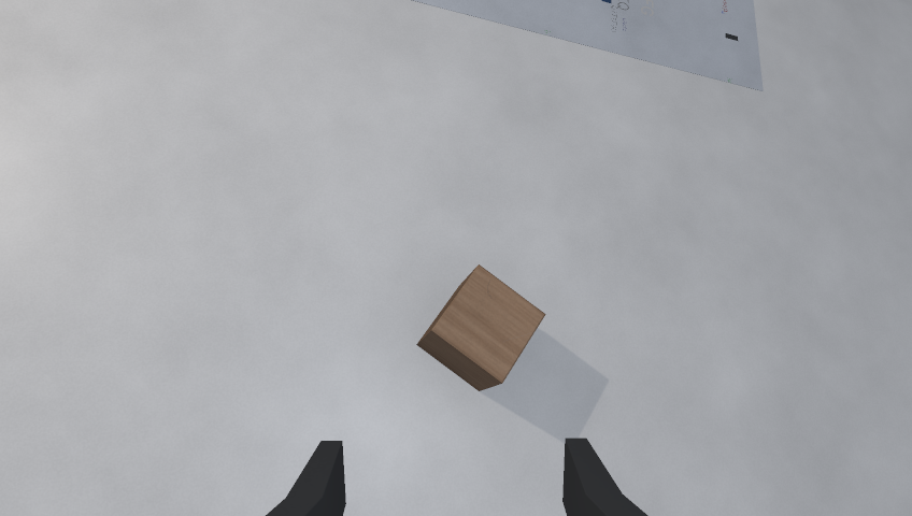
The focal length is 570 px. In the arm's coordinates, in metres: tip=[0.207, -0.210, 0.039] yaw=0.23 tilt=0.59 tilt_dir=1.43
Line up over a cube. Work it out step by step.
Cube: at (482, 330)
Where the gripper would land: (385, 461)
Offset right in the picture ≈ 0.032 m
Offset up in the picture ≈ 0.047 m
Picture right, in the arm's axes = (cos(yaw), sin(yaw)) = (cos(0.23), sin(0.23)) = (0.974, 0.228)
Picture up, in the arm's axes = (-sin(yaw), cos(yaw)) = (-0.228, 0.974)
Move = offset right × picture right + offset up × picture up = 0.032 × (0.974, 0.228) + 0.047 × (-0.228, 0.974) = (0.020, 0.053) m
Target = tip + move = (0.207, -0.210) + (0.020, 0.053) = (0.227, -0.157) m
Length of the move = √(0.020² + 0.053²) = 0.057 m
Lined up before moving (within 0.02 m)? 0.057 ≥ 0.02, so no
